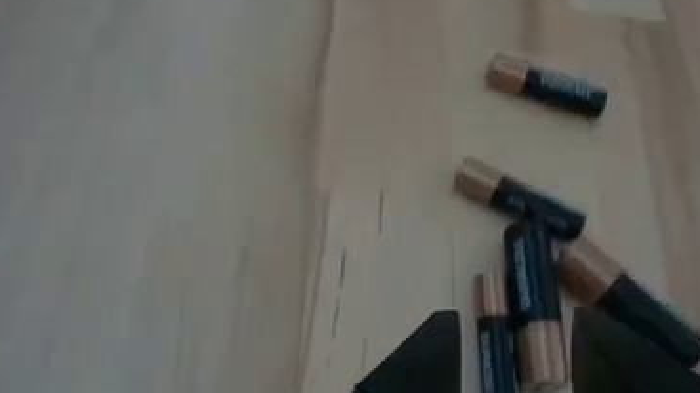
If I'm looking through this camera, how far away is the surface at x=208, y=174? A rough figure will do.
about 20 centimetres
Could you figure out which of the surface at x=380, y=63 and the surface at x=214, y=214 is farther away?
the surface at x=380, y=63
Are the camera and the surface at x=285, y=332 separated by more than 12 centimetres?
yes
closest to cam between the surface at x=475, y=384 and the surface at x=601, y=357?
the surface at x=601, y=357
Please estimate how far the surface at x=475, y=384 lies from the surface at x=208, y=174. A rough figure will do.
about 10 centimetres
Camera-to-surface at x=527, y=151 range? A rough figure will do.
about 21 centimetres
Checking: how far is the surface at x=601, y=357 from the surface at x=214, y=214? A rough figure will do.
about 13 centimetres
Say how far the surface at x=380, y=63 is from the surface at x=285, y=332. A rough figure will do.
about 10 centimetres
